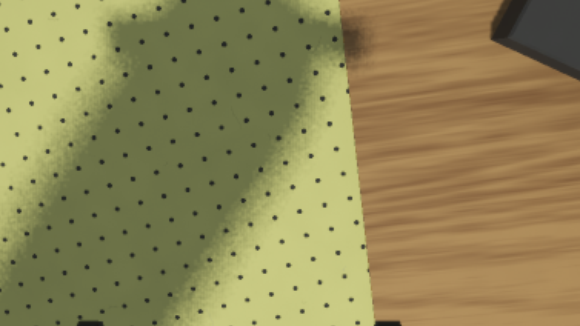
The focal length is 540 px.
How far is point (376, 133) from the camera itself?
301 mm

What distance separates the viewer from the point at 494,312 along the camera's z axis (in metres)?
0.321

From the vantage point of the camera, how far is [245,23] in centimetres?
29.1

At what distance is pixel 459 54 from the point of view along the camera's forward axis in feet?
0.967

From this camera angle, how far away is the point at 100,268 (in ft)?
1.030

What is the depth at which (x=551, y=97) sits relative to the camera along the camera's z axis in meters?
0.300
